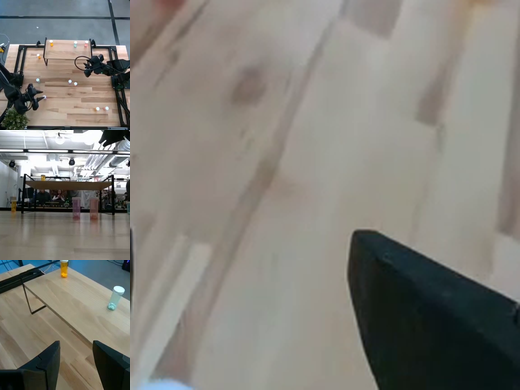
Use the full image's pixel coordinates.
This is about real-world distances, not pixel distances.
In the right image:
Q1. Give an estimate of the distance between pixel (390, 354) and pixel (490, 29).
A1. approx. 41.2 centimetres

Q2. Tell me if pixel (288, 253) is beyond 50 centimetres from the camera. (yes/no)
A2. no

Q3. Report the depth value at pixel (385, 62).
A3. approx. 40.1 centimetres

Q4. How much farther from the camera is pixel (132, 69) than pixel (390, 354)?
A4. approx. 22.4 centimetres

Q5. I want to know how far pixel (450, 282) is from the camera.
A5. approx. 8.9 centimetres

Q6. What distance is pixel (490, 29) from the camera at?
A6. approx. 46.4 centimetres

